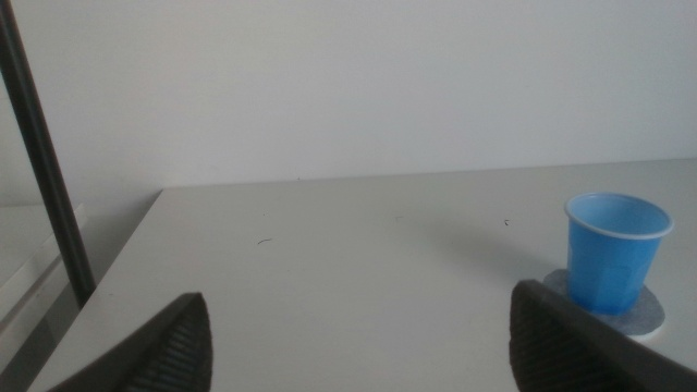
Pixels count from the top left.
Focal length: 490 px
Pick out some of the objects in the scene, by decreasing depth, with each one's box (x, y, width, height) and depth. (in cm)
- gray round coaster: [543, 269, 122, 67]; 37.6 cm
- black pole: [0, 0, 95, 308]; 37.2 cm
- blue plastic cup: [565, 193, 108, 122]; 33.9 cm

